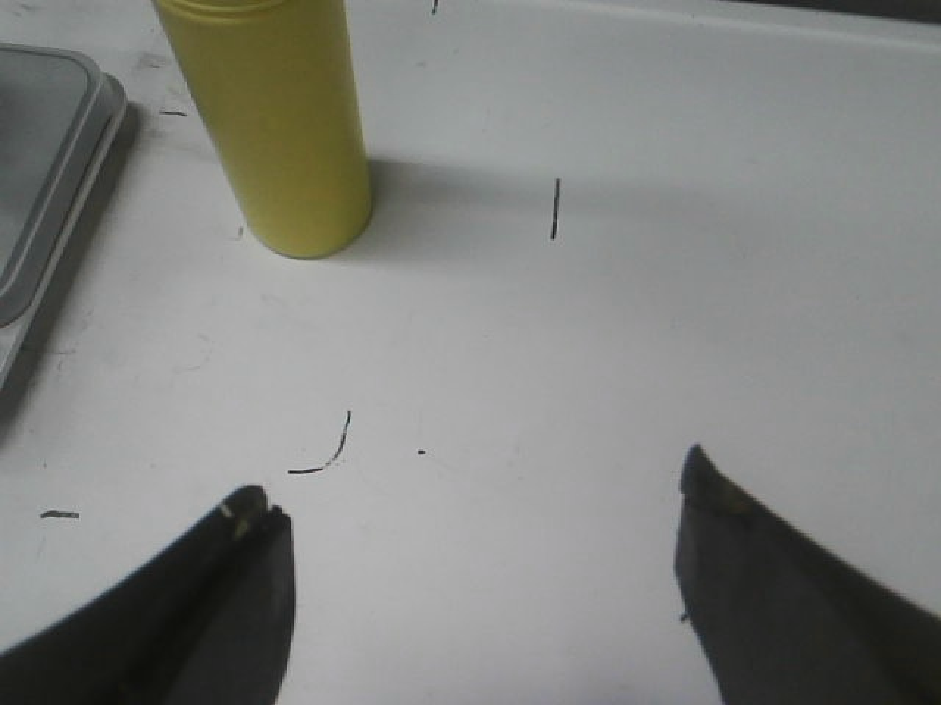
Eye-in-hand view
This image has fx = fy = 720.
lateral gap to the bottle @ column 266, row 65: Left 7.0 centimetres
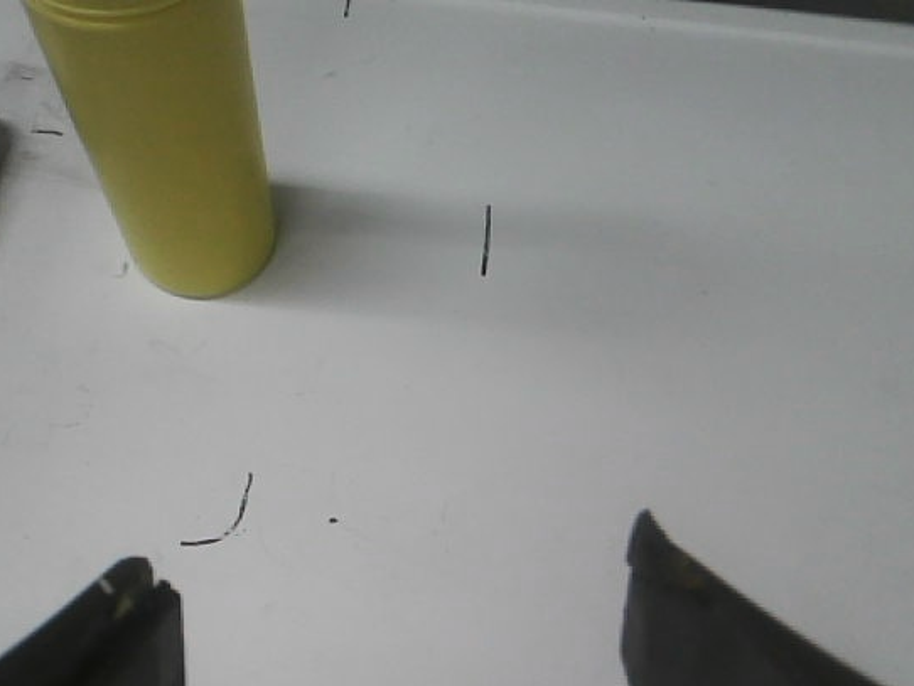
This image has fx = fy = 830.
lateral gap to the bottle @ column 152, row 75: Left 7.0 centimetres
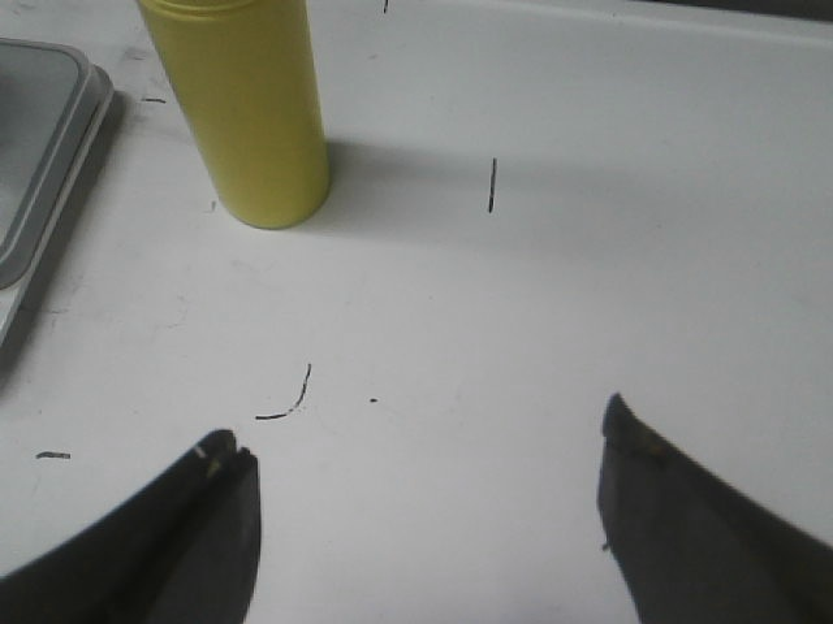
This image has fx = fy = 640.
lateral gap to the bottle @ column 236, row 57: Left 7.0 centimetres
